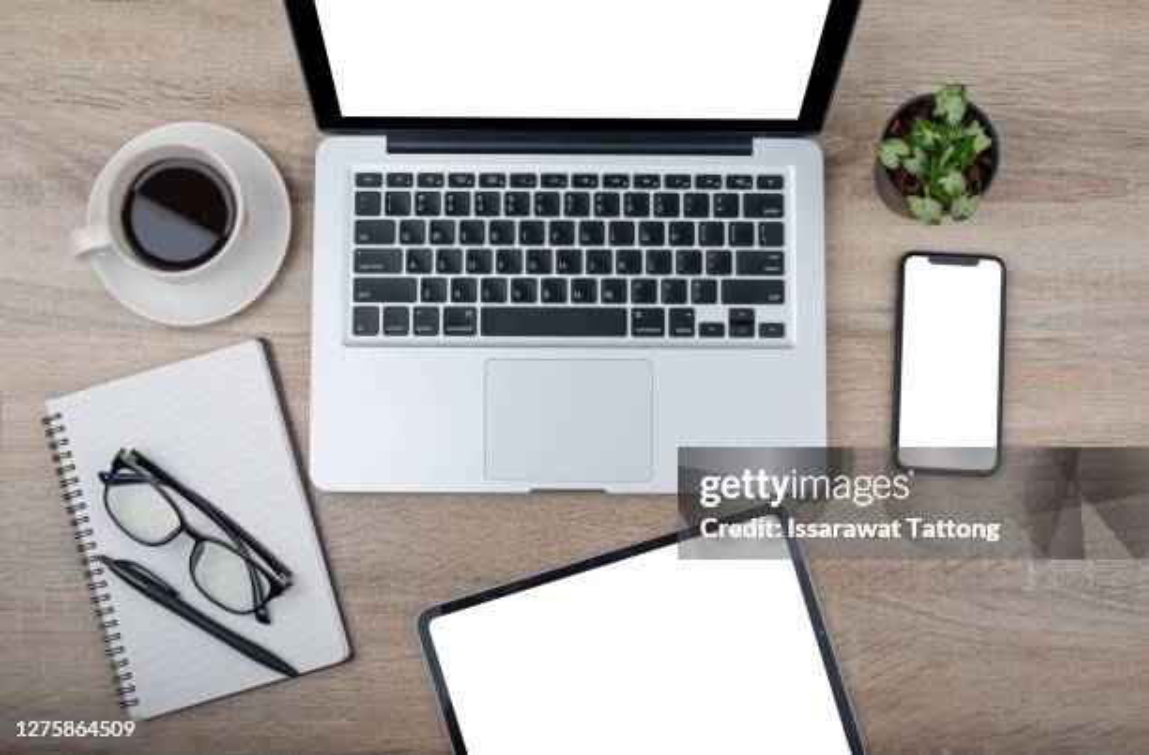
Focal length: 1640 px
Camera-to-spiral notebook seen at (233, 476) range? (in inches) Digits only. 41.8
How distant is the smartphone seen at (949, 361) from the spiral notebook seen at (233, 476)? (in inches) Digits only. 18.5
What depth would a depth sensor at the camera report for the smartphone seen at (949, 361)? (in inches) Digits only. 41.8
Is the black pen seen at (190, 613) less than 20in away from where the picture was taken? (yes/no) No.
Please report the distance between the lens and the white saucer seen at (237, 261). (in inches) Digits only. 41.8
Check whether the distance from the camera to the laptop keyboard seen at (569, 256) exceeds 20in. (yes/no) Yes.
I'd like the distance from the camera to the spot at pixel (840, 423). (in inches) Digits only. 42.0
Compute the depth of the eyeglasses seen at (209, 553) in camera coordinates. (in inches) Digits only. 41.6
